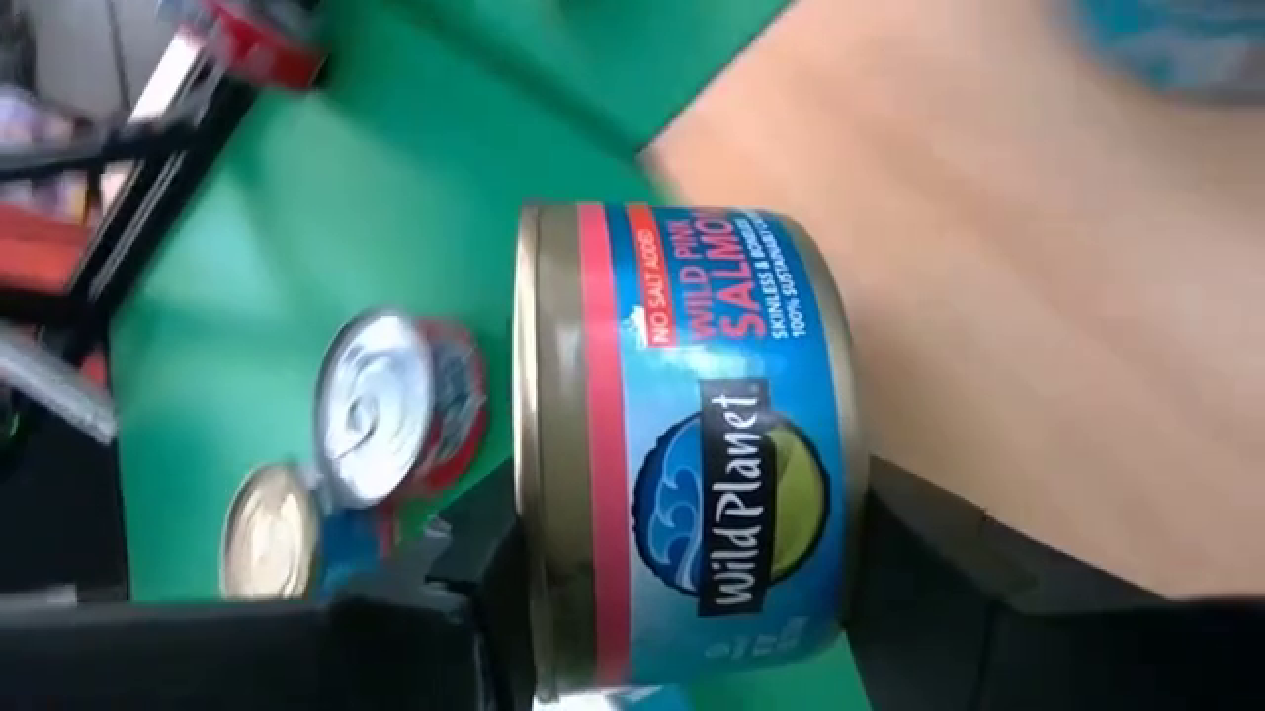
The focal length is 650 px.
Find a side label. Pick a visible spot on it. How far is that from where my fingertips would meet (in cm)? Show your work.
Where the fingertips would meet: pixel (691, 463), depth ≈ 10.9 cm
Side label: pixel (722, 338), depth ≈ 8.6 cm
Forward = object depth - fingertip depth = 8.6 - 10.9 = -2.3 cm
Right of the fingertips ≈ 0.2 cm
Down from the fingertips ≈ -2.1 cm
Distance = √(forward² + right² + down²) = √((-2.3)² + 0.2² + (-2.1)²) = 3.1 cm
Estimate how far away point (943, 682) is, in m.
0.068
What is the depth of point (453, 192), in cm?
32.0
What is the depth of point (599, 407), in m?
0.082
